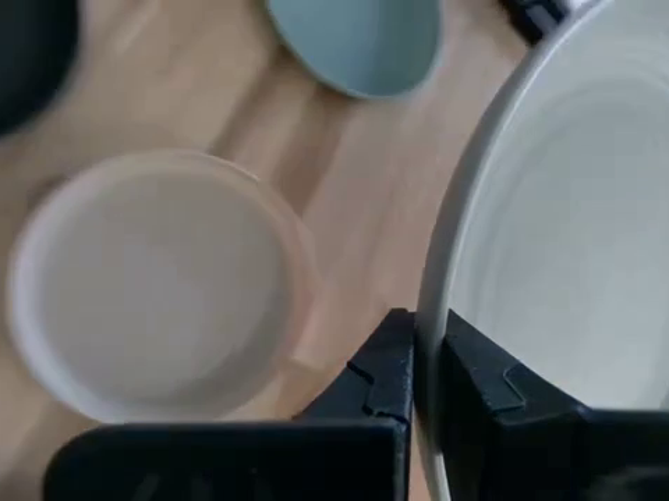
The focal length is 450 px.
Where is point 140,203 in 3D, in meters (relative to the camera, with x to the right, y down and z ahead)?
(-0.131, -0.032, 0.320)

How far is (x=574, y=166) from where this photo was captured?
13.7 cm

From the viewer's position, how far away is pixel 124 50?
325 mm

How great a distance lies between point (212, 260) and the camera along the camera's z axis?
0.34m

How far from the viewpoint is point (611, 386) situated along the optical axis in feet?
0.52

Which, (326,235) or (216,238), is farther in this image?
(326,235)

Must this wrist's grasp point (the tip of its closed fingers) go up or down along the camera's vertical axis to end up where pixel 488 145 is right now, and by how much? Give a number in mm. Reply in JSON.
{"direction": "up", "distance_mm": 42}

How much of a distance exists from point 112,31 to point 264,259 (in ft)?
0.62

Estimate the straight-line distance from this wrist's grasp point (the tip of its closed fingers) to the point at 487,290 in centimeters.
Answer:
2.9

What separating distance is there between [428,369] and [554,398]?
29mm

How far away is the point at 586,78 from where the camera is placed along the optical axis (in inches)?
4.93

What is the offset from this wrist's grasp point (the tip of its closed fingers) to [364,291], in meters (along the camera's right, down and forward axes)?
(0.006, 0.018, 0.293)

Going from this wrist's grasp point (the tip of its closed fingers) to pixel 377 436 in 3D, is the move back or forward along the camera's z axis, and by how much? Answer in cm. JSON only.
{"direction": "back", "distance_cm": 7.2}

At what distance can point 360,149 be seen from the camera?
1.350 feet

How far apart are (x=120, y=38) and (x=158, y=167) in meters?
0.09

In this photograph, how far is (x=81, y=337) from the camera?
0.30 metres

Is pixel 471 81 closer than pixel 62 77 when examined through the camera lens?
No

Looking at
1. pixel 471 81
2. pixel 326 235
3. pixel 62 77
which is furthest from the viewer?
pixel 471 81

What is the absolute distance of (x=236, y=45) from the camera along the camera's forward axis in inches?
14.29

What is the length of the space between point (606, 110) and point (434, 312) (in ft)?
0.32

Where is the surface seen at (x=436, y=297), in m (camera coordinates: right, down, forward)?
(0.021, 0.009, 0.090)

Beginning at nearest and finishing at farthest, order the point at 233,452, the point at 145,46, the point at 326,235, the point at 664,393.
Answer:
the point at 233,452 < the point at 664,393 < the point at 145,46 < the point at 326,235

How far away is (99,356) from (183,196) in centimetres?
11.9

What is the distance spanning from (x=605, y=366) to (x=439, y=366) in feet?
0.35

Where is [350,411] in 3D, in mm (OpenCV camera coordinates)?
(2, 22, 61)

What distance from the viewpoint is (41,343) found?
11.17 inches

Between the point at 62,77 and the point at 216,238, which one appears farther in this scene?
the point at 216,238
